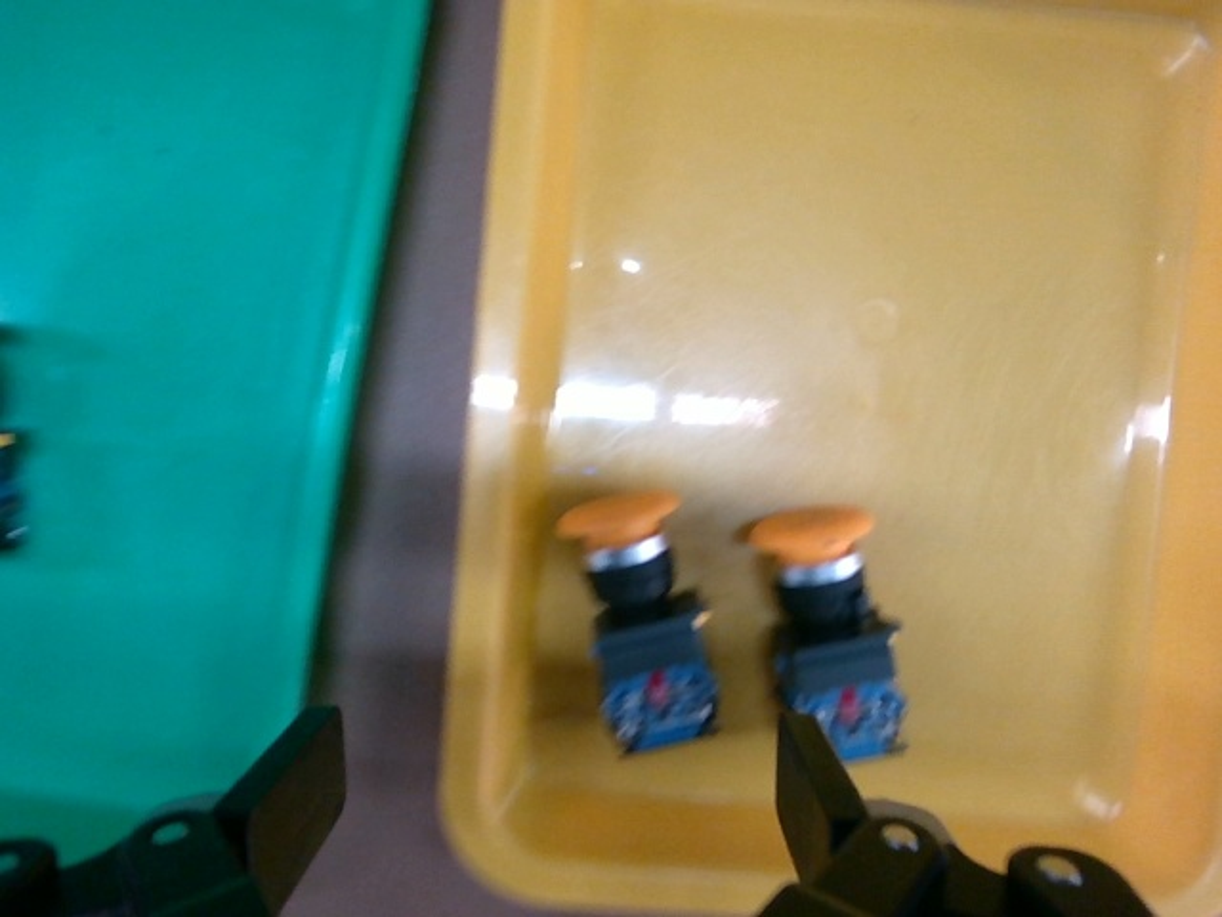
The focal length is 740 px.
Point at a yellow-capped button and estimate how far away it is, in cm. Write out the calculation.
Location: (621, 520)
Edges: (556, 532), (673, 511)
Apparent span = sqrt((673 - 556)^2 + (532 - 511)^2) = 119 px
True span: about 3.8 cm
Distance = focal length * true span / apparent span = 740 * 3.8 / 119 = 23.6 cm
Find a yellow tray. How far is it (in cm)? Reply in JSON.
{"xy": [881, 256], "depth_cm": 25.5}
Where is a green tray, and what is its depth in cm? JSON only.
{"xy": [201, 151], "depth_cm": 24.8}
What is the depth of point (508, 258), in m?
0.225
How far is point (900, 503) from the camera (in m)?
0.259
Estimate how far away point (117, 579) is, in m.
0.249
